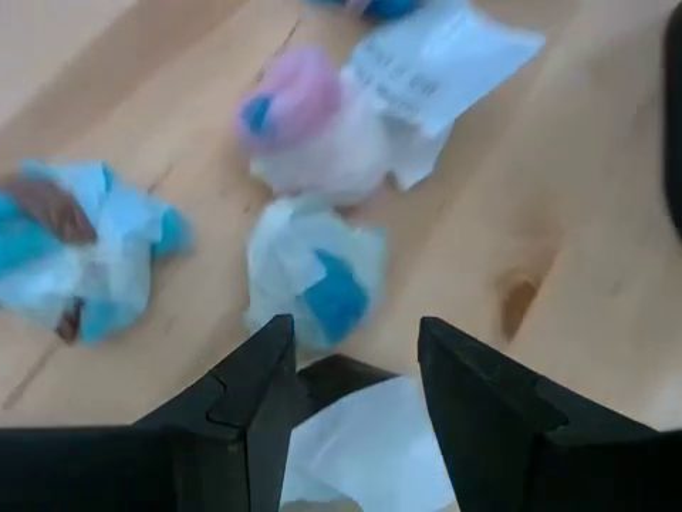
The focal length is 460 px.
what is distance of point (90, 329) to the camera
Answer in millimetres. About 114 mm
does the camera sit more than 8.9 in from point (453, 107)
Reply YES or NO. NO
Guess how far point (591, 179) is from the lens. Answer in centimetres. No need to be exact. About 19 cm
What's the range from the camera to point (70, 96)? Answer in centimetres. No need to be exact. About 14 cm
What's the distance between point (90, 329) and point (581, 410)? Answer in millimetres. About 109 mm
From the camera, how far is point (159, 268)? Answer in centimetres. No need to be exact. About 14 cm
